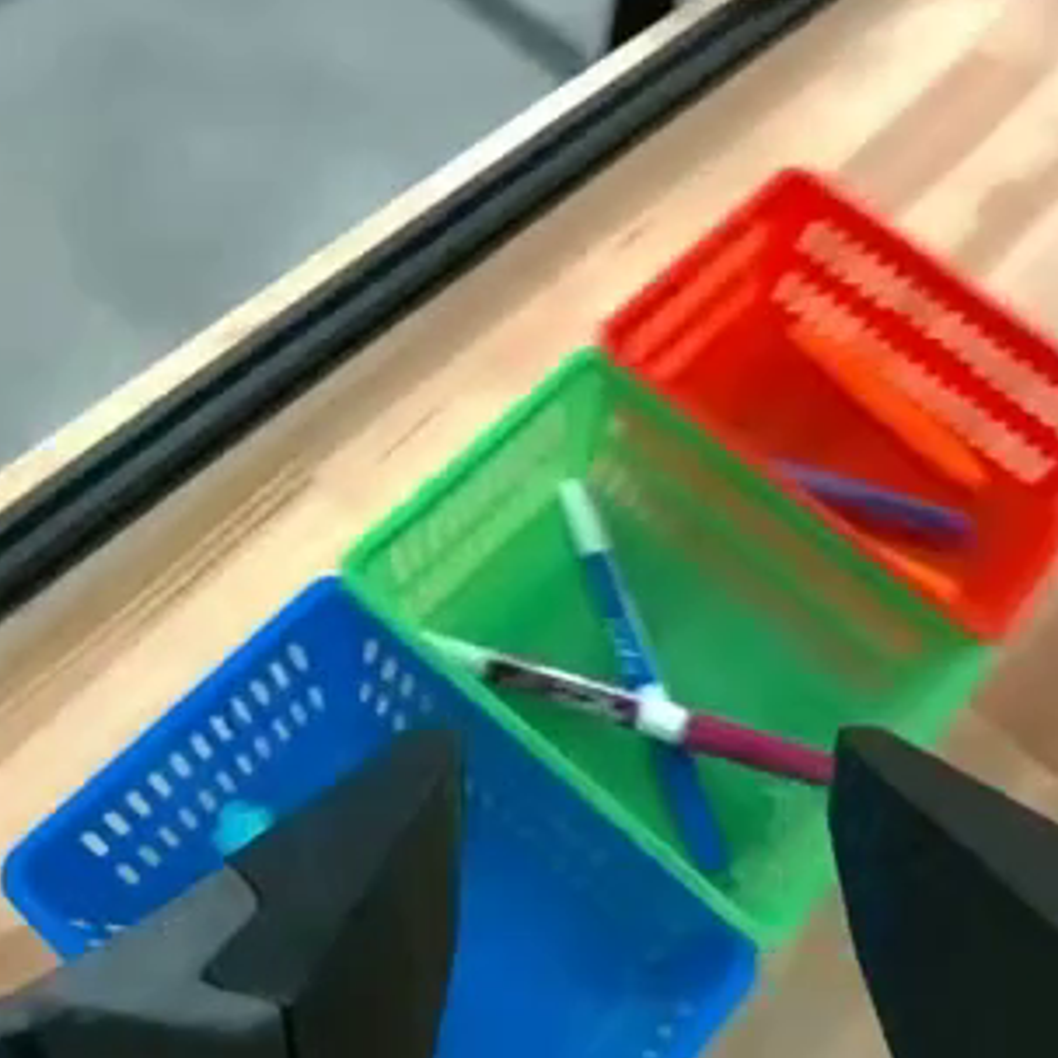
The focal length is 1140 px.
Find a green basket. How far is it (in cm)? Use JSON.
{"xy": [804, 647], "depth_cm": 36.9}
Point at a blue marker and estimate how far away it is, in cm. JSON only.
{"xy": [633, 644], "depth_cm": 35.7}
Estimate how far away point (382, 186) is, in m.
1.530
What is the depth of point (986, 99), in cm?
50.8
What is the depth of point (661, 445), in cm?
35.5
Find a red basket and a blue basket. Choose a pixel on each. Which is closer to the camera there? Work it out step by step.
Red basket: pixel (804, 274), depth: about 41.6 cm
Blue basket: pixel (602, 972), depth: about 32.3 cm
Compare the depths: 32.3 < 41.6
Answer: blue basket
